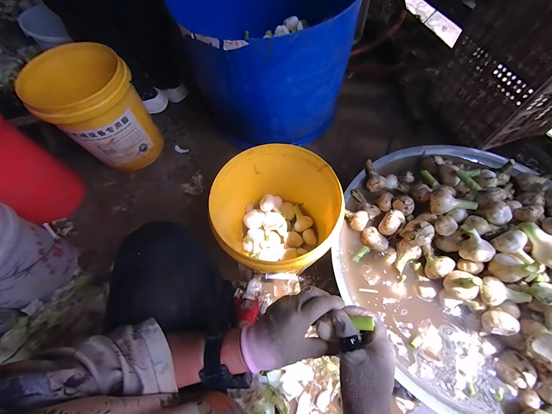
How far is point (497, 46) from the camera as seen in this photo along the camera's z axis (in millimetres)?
716

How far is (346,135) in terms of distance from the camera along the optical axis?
976 millimetres

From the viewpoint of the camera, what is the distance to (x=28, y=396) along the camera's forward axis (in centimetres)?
19.6

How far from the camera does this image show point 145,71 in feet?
3.364

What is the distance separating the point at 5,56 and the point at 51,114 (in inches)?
42.83

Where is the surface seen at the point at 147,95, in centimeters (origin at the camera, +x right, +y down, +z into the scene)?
(-56.7, -49.2, 102.4)

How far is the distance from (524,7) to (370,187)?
24.81 inches

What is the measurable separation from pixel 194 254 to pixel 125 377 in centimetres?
16.4

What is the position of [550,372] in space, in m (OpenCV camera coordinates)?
(0.501, 0.301, 0.422)

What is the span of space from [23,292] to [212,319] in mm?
633

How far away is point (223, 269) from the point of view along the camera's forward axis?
75.1cm

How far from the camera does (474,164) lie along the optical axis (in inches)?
26.86

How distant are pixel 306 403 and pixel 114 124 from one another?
3.245ft

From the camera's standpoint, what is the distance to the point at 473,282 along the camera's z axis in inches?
17.77

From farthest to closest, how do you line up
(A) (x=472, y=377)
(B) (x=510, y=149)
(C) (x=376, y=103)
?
(C) (x=376, y=103) > (B) (x=510, y=149) > (A) (x=472, y=377)

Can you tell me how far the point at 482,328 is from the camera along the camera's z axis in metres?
0.493

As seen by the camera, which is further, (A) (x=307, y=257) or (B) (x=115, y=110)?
(B) (x=115, y=110)

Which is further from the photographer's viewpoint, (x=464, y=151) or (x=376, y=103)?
(x=376, y=103)

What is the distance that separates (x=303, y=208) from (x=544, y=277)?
0.556 meters

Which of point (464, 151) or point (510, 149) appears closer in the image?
point (464, 151)

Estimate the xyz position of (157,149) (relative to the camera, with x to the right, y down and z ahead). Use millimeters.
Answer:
(-501, -246, 981)

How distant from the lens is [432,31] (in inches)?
52.05

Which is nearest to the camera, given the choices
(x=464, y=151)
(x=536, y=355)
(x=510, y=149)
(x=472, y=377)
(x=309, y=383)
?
(x=536, y=355)
